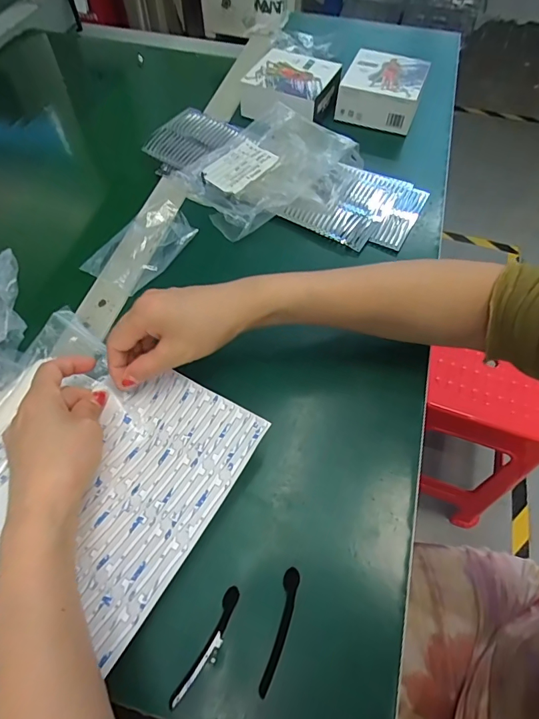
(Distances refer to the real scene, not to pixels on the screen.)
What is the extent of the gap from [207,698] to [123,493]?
14.1 cm

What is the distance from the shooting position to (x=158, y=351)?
0.323 meters

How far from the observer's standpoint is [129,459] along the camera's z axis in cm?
33.0

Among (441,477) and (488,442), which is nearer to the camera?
(488,442)

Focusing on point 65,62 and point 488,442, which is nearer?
point 488,442

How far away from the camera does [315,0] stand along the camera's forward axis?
2036 millimetres

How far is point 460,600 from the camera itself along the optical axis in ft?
1.424

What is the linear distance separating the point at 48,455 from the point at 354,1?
244.3cm

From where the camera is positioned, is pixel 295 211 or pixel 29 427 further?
pixel 295 211

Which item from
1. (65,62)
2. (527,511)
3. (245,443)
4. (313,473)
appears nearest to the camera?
(245,443)

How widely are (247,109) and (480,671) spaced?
2.300 feet

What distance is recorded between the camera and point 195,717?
26.1cm

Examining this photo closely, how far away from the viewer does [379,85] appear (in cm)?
55.6

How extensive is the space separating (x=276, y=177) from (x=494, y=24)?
2.195 meters

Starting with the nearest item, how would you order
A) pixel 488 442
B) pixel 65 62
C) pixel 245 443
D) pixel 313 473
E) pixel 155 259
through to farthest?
pixel 245 443
pixel 313 473
pixel 155 259
pixel 488 442
pixel 65 62

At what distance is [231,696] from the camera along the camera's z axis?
269 millimetres

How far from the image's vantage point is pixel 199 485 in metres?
0.302

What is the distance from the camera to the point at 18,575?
21.8 centimetres

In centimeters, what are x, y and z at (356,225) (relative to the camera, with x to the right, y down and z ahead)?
(9.9, -15.2, 48.2)

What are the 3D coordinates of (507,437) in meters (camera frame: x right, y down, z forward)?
(0.405, 0.132, 0.721)

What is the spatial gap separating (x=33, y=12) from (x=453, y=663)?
1.156 metres

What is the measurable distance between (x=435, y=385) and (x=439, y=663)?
44.6cm

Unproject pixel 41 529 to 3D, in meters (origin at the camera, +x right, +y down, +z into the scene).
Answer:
(-0.125, 0.093, 0.233)
